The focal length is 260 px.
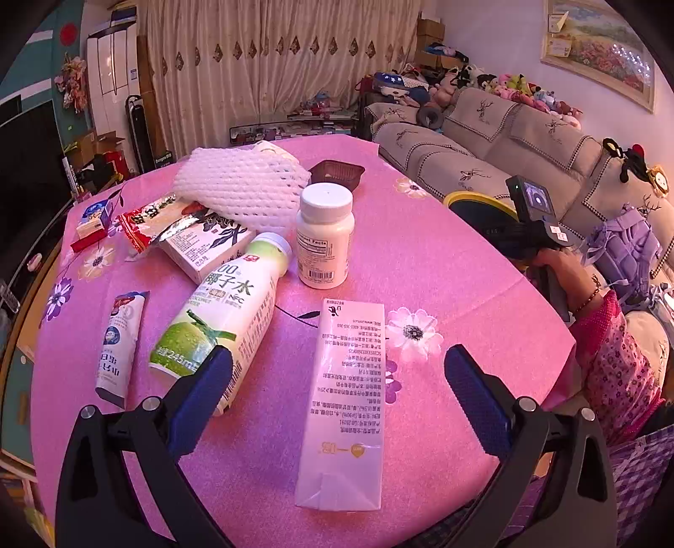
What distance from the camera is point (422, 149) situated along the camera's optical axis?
1.428 m

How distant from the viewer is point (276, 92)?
2.213m

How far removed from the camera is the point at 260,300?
0.170 m

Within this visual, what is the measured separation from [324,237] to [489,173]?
1.398 meters

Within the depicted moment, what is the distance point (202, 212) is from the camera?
243 mm

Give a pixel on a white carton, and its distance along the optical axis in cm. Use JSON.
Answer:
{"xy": [346, 404], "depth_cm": 11.6}

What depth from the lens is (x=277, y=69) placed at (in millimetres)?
2007

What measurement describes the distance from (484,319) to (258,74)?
2.967 meters

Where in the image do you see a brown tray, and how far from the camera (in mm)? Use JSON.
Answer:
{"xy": [337, 173], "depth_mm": 360}

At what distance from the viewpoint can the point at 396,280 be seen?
0.247 metres

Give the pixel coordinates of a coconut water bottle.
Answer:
(223,312)

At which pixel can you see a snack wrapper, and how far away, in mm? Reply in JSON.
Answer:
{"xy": [147, 219], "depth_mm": 225}

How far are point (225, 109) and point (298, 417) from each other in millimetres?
2977

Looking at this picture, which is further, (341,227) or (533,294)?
(533,294)

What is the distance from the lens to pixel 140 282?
0.739 feet

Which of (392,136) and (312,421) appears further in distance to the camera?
(392,136)

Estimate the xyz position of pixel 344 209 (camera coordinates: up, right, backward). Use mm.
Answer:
(50, 8, -185)

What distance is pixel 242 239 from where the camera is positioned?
235 mm

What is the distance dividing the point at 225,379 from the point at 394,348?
13.7 centimetres

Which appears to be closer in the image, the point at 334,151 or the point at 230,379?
the point at 230,379

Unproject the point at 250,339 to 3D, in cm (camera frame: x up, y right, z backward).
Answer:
(-3.9, -5.4, -15.9)

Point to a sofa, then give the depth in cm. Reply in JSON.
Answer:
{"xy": [484, 135], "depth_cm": 146.0}

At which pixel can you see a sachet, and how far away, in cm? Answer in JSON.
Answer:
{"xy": [120, 337], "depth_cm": 15.2}
